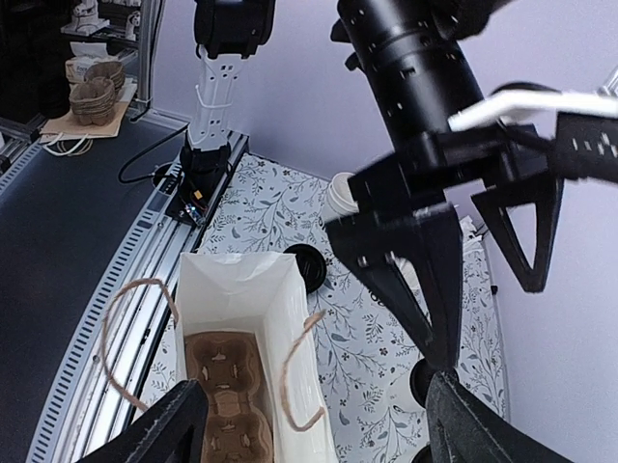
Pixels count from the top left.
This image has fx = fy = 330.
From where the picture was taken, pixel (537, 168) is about 0.141 meters away.
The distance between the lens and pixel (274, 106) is 0.743 meters.
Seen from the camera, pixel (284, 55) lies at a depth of 0.642 meters.
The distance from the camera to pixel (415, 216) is 0.120 meters.
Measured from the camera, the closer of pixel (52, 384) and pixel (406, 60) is pixel (406, 60).
